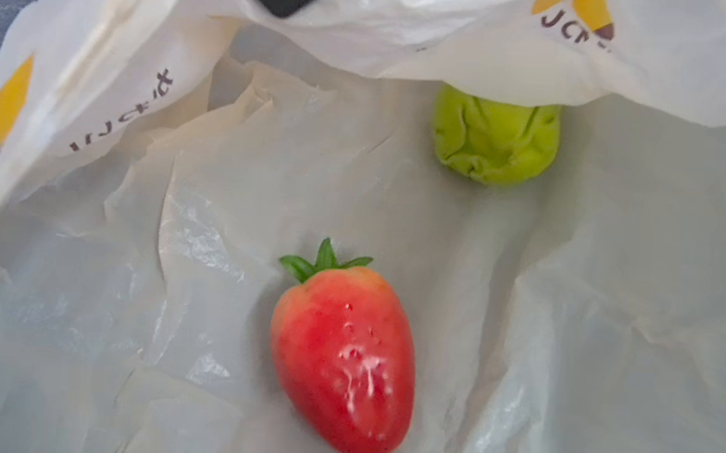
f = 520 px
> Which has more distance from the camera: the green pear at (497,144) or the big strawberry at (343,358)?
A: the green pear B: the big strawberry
A
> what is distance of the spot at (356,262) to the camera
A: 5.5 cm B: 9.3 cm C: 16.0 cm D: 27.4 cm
D
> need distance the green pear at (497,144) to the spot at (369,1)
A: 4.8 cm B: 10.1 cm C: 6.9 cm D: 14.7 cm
D
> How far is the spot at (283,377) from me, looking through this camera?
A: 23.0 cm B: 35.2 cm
A
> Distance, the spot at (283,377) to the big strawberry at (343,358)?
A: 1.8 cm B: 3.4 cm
B
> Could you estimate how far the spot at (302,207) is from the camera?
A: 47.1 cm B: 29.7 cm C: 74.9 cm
B
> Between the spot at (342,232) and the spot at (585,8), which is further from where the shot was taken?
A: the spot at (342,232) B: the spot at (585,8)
A
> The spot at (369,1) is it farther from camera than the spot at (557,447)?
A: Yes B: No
B
